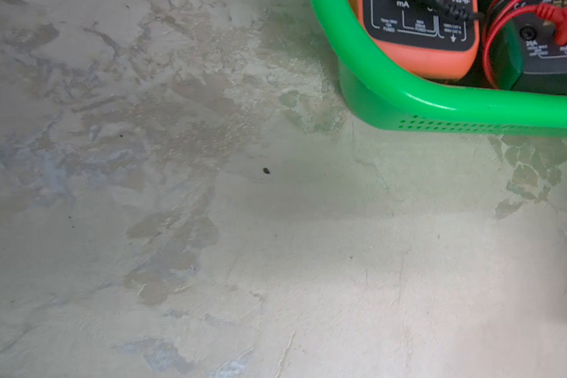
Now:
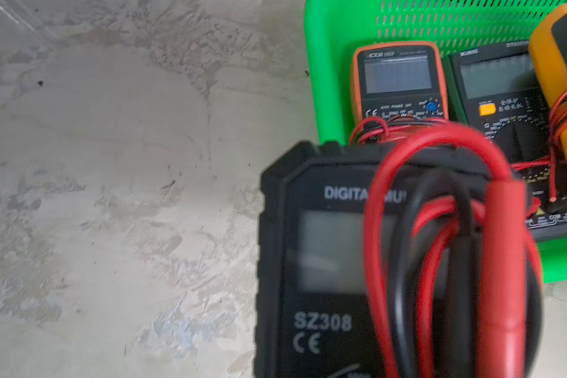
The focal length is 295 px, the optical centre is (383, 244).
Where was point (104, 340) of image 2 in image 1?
out of view
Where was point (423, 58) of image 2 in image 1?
out of view
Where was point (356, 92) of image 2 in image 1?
out of view
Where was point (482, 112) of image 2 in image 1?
out of view
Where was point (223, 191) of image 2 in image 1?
out of view
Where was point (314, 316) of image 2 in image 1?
moved
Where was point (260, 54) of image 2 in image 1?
out of view
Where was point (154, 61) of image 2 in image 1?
out of view
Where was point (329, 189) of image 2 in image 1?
moved
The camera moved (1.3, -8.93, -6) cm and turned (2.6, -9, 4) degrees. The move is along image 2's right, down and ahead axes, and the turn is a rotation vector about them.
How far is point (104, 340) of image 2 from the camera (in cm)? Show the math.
In image 1: out of view, so can't triangulate
Depth ≈ 24.3 cm
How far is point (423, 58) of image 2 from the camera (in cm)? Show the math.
In image 1: out of view, so can't triangulate
Depth ≈ 24.6 cm
